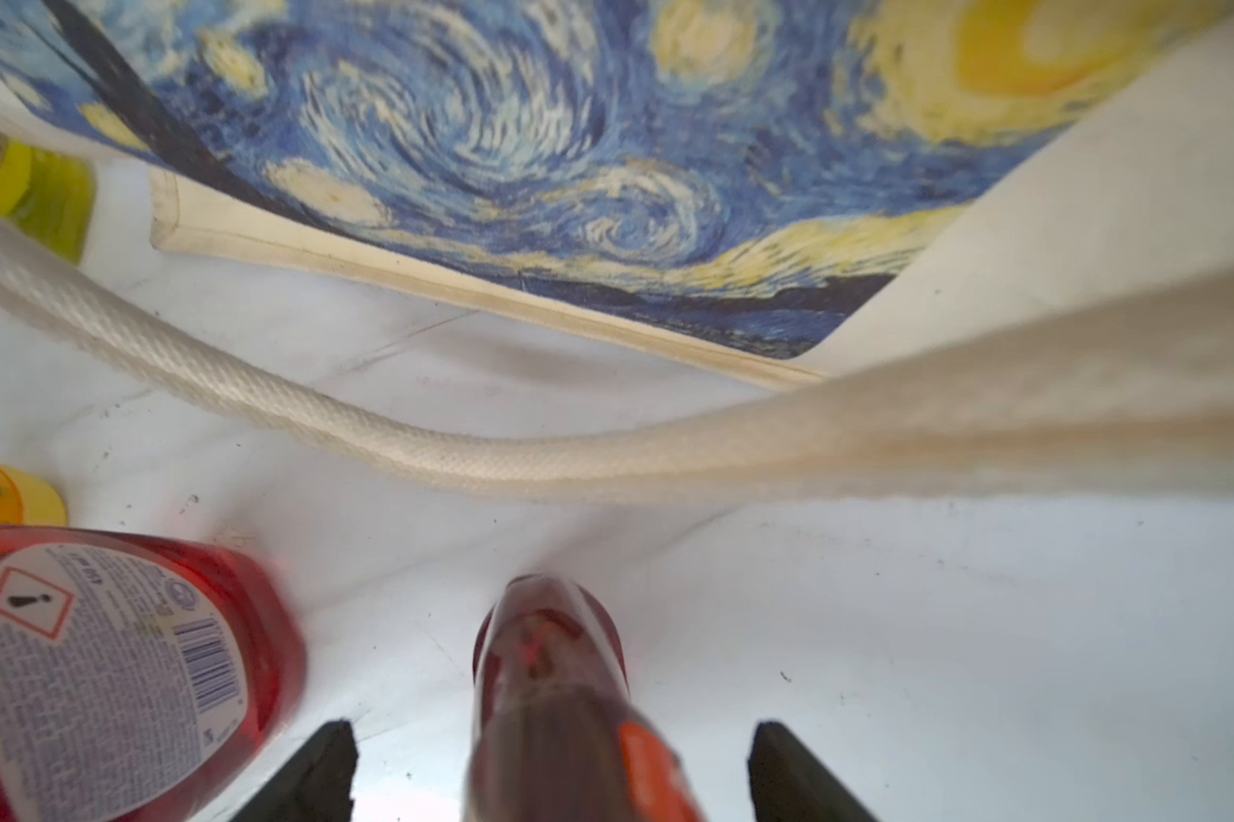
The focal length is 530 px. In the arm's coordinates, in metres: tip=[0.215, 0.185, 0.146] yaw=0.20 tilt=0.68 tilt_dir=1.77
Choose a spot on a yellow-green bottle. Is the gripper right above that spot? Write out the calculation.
Yellow-green bottle: at (26, 183)
Spot straight below the gripper: (553, 654)
Error right in the image ≈ -0.235 m
Error up in the image ≈ 0.188 m
Image right, in the arm's axes = (cos(yaw), sin(yaw)) = (cos(0.20), sin(0.20)) = (0.980, 0.199)
Image up, in the arm's axes = (-sin(yaw), cos(yaw)) = (-0.199, 0.980)
Move = error right * image right + error up * image up = -0.235 * (0.980, 0.199) + 0.188 * (-0.199, 0.980) = (-0.268, 0.137) m
New position = tip + move = (0.215, 0.185) + (-0.268, 0.137) = (-0.053, 0.322) m
Distance to move = sqrt((-0.268)^2 + 0.137^2) = 0.301 m
Lined up (within 0.02 m)? 0.301 >= 0.02, so no
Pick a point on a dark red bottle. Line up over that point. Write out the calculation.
Dark red bottle: at (53, 680)
Spot straight below the gripper: (553, 654)
Error right in the image ≈ -0.118 m
Error up in the image ≈ 0.007 m (measured in the arm's xy plane; from this camera angle, the point appears below the landing spot)
Image right, in the arm's axes = (cos(yaw), sin(yaw)) = (cos(0.20), sin(0.20)) = (0.980, 0.199)
Image up, in the arm's axes = (-sin(yaw), cos(yaw)) = (-0.199, 0.980)
Move = error right * image right + error up * image up = -0.118 * (0.980, 0.199) + 0.007 * (-0.199, 0.980) = (-0.117, -0.017) m
New position = tip + move = (0.215, 0.185) + (-0.117, -0.017) = (0.098, 0.168) m
Distance to move = sqrt((-0.117)^2 + (-0.017)^2) = 0.118 m
Lined up before the move (within 0.02 m)? 0.118 >= 0.02, so no
